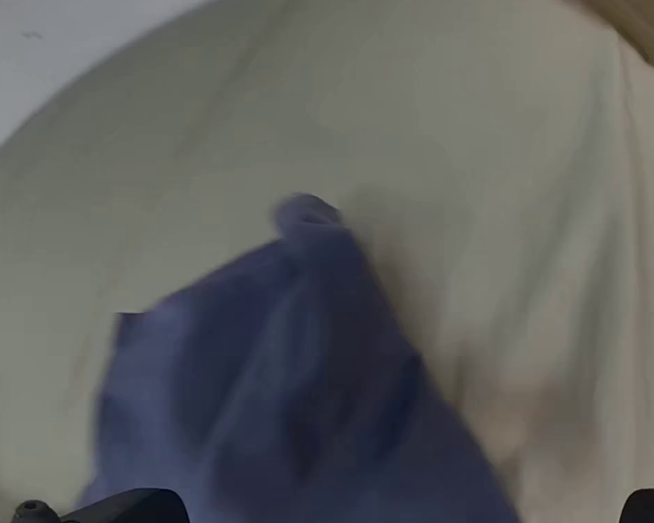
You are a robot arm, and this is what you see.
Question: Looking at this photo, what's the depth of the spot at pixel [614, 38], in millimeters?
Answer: 226

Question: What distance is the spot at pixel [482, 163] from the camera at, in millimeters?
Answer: 189

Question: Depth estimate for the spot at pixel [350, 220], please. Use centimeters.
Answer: 19.5

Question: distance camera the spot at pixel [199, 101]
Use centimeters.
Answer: 33.8

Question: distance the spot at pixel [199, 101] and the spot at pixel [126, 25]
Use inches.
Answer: 23.2

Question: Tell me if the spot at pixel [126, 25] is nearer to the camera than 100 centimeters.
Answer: yes

